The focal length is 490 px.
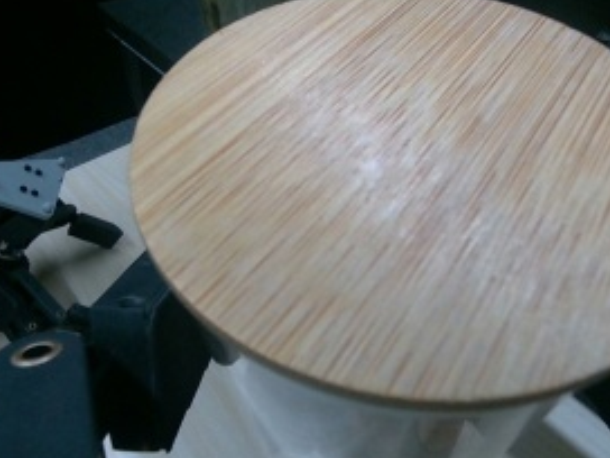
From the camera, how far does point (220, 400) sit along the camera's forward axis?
1.167 ft

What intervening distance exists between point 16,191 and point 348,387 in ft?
1.088

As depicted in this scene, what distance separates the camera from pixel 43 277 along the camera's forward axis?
0.432m

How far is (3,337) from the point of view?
0.394m

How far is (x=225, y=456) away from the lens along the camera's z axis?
0.330m

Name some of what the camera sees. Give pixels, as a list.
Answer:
- bamboo lid (427, 189)

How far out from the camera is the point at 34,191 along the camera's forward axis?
32.7 cm

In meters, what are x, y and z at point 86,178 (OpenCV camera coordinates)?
(-0.226, -0.053, 0.518)

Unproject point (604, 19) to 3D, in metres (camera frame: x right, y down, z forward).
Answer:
(1.262, -0.885, 1.952)

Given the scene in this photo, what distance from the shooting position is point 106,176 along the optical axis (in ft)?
1.710

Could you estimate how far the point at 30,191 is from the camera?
12.78 inches

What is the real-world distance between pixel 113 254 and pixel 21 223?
11.8 centimetres

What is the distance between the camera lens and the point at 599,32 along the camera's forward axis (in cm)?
198.9
